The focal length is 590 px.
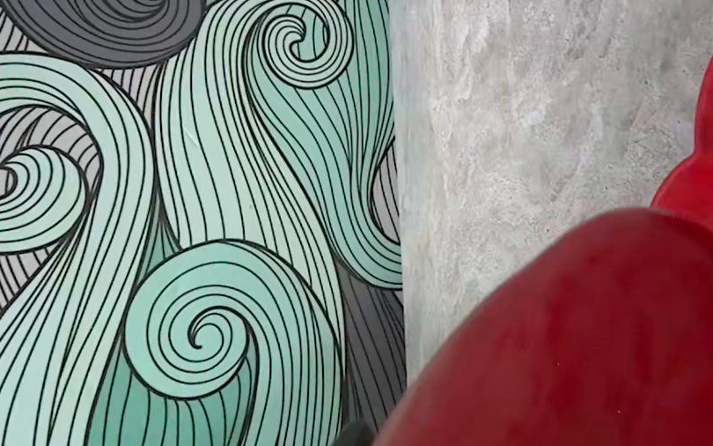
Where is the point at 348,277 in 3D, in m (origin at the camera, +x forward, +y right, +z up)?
(0.728, -0.001, -0.054)

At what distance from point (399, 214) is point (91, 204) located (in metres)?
0.297

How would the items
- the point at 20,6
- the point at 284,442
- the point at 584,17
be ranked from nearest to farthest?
the point at 584,17
the point at 20,6
the point at 284,442

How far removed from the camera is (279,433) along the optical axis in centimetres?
71.4

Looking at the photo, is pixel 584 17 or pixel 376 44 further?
pixel 376 44

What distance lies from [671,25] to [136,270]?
1.818 feet

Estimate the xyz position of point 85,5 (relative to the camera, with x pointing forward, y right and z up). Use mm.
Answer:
(651, -247, 200)

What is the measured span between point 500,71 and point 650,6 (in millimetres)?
168

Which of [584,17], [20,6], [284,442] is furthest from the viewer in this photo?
[284,442]

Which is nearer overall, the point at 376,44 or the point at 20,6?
the point at 20,6

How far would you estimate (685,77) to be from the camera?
0.859ft

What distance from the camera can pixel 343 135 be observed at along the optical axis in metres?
0.720

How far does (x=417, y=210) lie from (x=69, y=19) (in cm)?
36.8

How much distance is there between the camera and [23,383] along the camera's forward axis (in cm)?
65.6

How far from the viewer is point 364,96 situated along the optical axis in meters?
0.726

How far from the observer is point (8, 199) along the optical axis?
64.5 cm

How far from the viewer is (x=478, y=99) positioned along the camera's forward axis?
0.481 m

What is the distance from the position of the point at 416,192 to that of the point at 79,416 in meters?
0.347

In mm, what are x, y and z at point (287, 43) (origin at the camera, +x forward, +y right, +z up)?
(702, -72, 190)

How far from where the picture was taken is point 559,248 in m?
0.084

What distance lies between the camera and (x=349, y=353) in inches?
28.74

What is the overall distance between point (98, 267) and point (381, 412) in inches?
12.57
